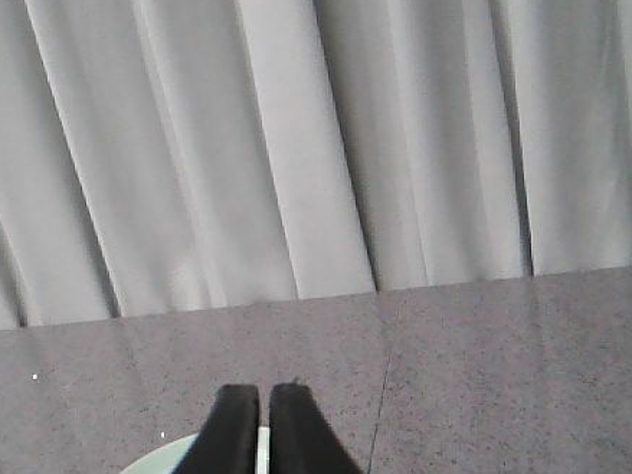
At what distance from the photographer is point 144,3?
29.88 inches

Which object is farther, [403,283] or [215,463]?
[403,283]

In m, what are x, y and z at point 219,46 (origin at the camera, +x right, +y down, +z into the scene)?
(-0.106, -0.208, 0.779)

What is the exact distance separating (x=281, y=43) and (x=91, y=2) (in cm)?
22.2

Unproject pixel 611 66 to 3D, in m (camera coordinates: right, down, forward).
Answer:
(0.289, -0.167, 0.734)

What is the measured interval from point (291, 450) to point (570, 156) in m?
0.719

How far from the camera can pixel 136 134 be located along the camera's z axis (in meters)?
0.839

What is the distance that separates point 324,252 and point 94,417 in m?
0.313

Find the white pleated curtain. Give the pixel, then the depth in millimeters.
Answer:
(238,121), 809 millimeters

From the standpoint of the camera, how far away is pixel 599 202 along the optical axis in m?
0.767

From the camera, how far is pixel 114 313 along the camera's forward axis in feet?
3.001

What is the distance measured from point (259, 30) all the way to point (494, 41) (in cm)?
23.8

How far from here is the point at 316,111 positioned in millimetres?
765

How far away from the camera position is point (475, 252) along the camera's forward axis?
0.802 metres

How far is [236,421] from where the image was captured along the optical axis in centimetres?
9.9

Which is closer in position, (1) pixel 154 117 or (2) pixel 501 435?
(2) pixel 501 435

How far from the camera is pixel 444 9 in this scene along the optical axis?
72.7 centimetres

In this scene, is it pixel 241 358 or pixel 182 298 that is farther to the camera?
pixel 182 298
